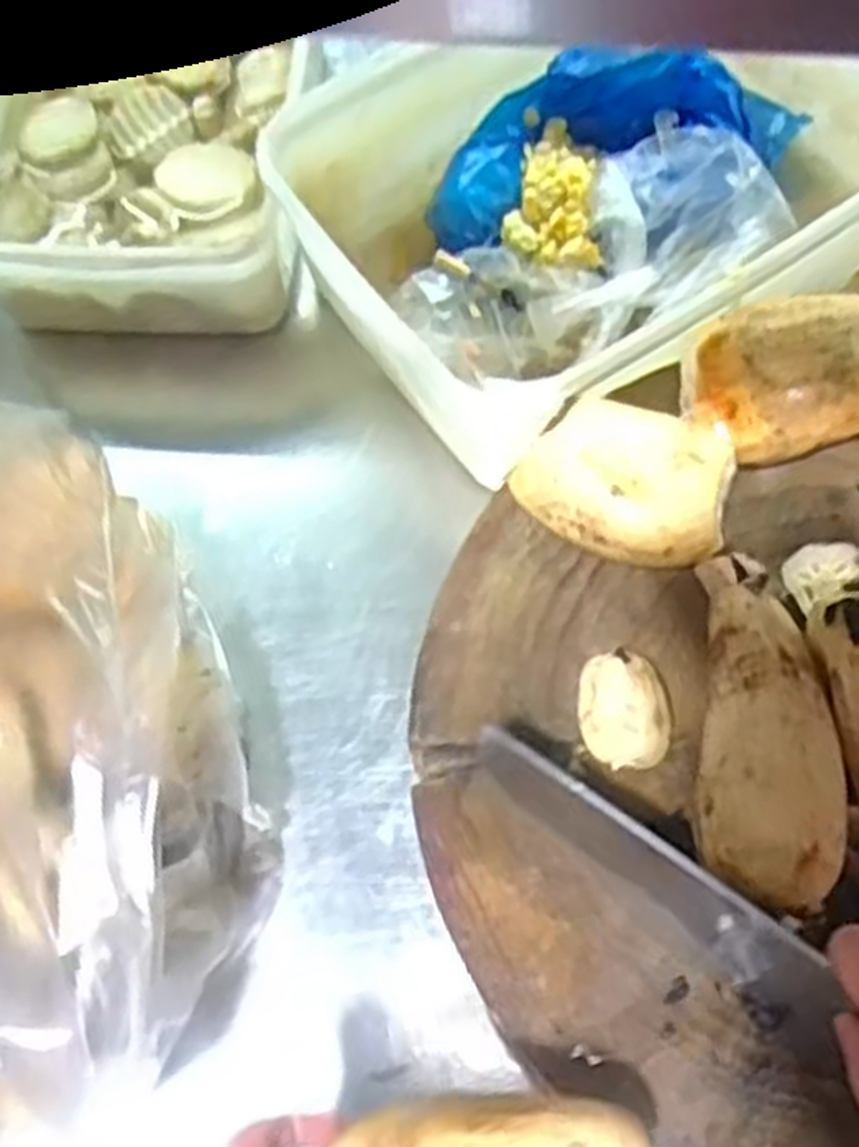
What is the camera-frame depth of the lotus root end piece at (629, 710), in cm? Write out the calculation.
Edge pixels: (622, 649), (622, 771)
Actual size across the view ≈ 5.9 cm
Size in pixels = 771 - 649 = 122 px
Focal length ≈ 1170 px
Depth = focal length · actual size / size in pixels = 1170 · 5.9 / 122 = 56.6 cm
